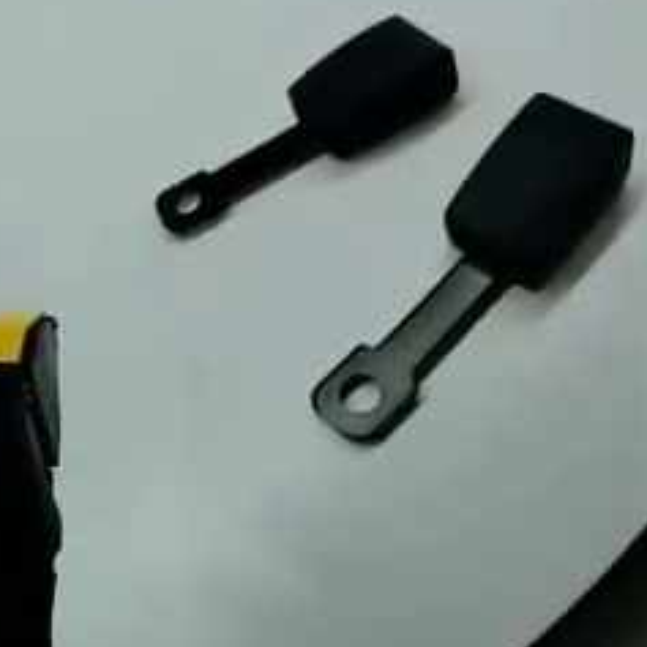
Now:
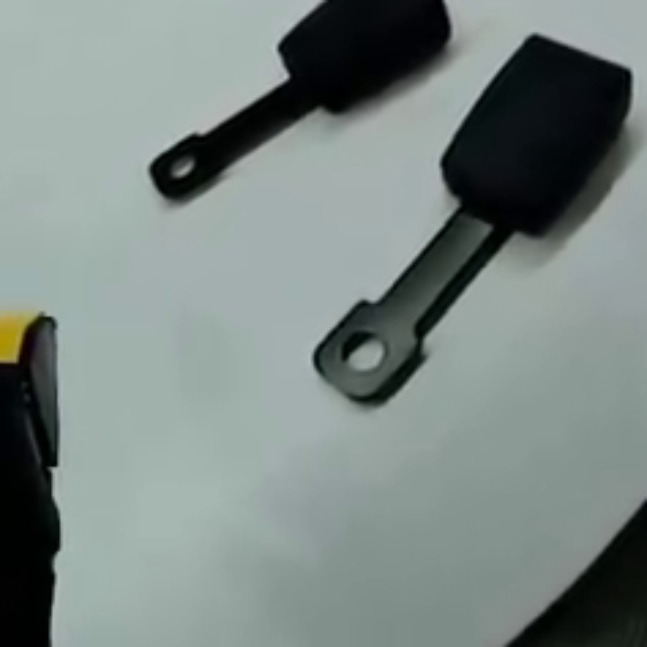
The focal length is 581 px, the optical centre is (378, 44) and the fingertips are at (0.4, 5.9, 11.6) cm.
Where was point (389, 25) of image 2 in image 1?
[398, 77]
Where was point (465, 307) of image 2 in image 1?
[462, 354]
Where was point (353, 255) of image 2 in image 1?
[354, 302]
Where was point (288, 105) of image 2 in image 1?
[295, 149]
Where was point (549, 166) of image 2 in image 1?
[550, 222]
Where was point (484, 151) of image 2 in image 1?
[487, 205]
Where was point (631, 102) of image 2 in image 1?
[632, 162]
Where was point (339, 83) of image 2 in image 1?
[347, 130]
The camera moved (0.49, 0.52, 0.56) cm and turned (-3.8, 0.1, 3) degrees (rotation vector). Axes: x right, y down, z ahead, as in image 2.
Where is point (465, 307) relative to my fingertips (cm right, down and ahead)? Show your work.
Match in image 1: (462, 354)
Lens distortion: too large to triangulate
Depth by eye: about 18.6 cm
Right of the camera: about 3.0 cm
Down from the camera: about 9.1 cm
From the fingertips = (right, down, depth) - fingertips = (3.0, 9.1, 18.6) - (0.4, 5.9, 11.6) = (2.6, 3.2, 7.0) cm
Between the fingers? no
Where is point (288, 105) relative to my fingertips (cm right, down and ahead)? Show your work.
Match in image 1: (295, 149)
Lens distortion: too large to triangulate
Depth by eye: about 26.7 cm
Right of the camera = (x - centre x) * depth / focal length = (288 - 378) * 26.7 / 581 = -4.1 cm
Down from the camera = (y - centre y) * depth / focal length = (105 - 44) * 26.7 / 581 = 2.8 cm
From the fingertips = (right, down, depth) - fingertips = (-4.1, 2.8, 26.7) - (0.4, 5.9, 11.6) = (-4.5, -3.1, 15.1) cm
Between the fingers? no
